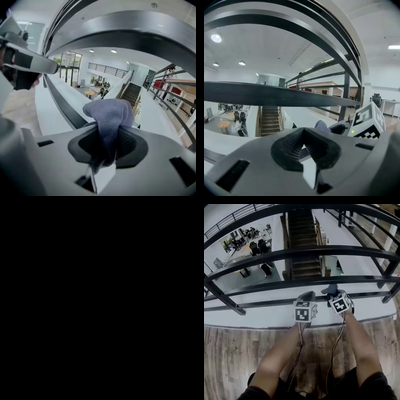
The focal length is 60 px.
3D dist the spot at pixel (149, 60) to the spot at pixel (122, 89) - 4.0 m.
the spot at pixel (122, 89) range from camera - 4.0 m.
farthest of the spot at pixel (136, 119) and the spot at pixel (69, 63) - The spot at pixel (69, 63).
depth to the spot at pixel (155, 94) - 1.0 m.
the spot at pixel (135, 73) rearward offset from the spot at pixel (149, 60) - 2.6 m.
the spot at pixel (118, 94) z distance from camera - 3.8 m.
